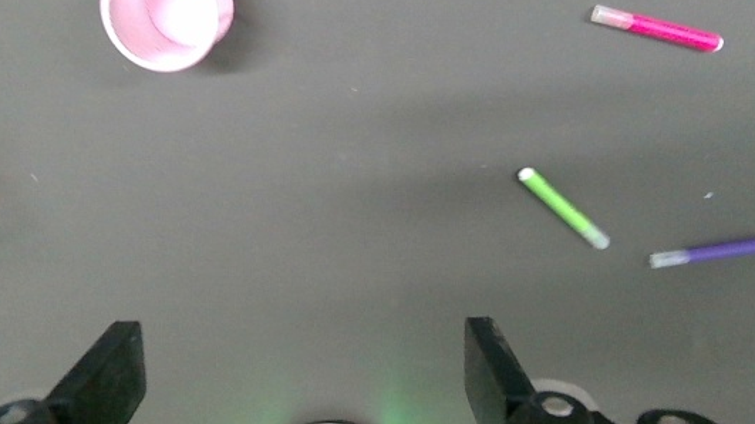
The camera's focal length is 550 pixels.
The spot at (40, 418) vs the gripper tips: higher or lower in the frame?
Lower.
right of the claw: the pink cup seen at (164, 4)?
No.
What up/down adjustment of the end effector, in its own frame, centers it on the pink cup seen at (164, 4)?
16.4 cm up.
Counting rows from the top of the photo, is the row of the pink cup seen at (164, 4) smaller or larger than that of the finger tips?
Smaller.
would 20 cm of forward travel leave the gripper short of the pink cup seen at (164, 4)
Yes.
